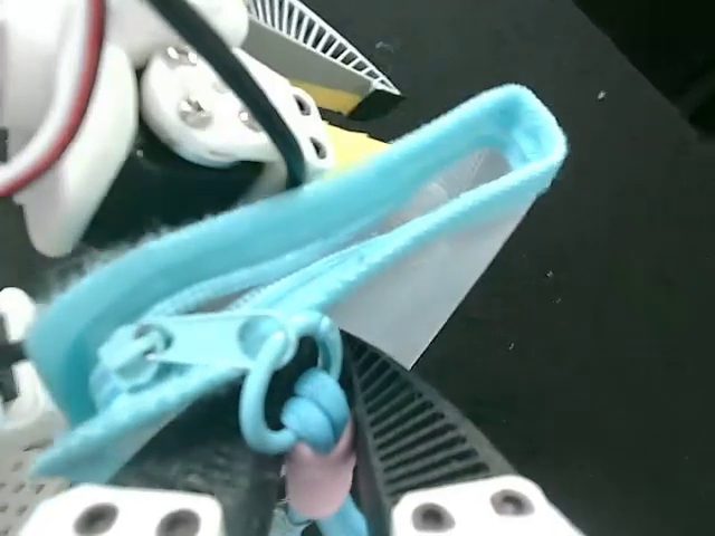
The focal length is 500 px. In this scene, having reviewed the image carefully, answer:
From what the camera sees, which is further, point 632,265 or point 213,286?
point 632,265

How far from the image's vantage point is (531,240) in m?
0.330

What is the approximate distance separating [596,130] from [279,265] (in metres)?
0.332

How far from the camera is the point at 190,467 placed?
0.084 m

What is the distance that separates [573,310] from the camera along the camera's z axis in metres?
0.317

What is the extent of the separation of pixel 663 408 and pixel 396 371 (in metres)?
0.263

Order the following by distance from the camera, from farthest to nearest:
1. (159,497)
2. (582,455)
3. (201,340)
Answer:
(582,455) > (201,340) > (159,497)

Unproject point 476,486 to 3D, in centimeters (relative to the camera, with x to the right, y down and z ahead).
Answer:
(1.7, 3.4, 7.9)

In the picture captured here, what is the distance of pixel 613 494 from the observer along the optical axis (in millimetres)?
283

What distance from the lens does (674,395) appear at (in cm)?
30.8

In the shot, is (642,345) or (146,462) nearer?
(146,462)

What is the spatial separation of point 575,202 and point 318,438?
30.0 centimetres

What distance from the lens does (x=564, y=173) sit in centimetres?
35.2

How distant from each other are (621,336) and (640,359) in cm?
1.7

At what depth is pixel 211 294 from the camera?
11.2 cm

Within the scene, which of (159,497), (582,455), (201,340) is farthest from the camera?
(582,455)

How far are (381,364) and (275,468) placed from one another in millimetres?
34

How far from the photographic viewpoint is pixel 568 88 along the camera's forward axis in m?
0.378

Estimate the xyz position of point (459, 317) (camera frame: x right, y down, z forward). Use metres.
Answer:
(0.057, 0.030, 0.304)

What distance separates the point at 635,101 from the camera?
1.259 feet

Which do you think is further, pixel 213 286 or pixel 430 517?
pixel 213 286

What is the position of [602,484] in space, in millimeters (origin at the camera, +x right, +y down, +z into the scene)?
(133, 121, 284)
